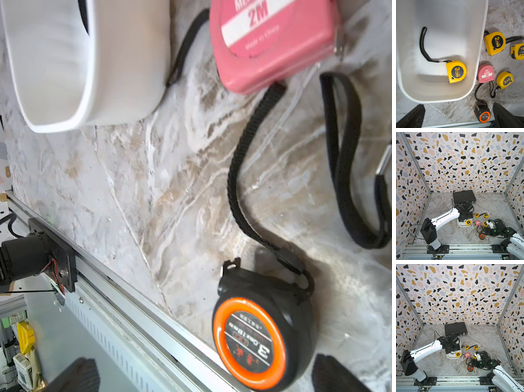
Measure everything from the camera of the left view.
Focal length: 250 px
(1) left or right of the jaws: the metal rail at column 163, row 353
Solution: left
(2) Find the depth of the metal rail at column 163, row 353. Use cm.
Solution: 27
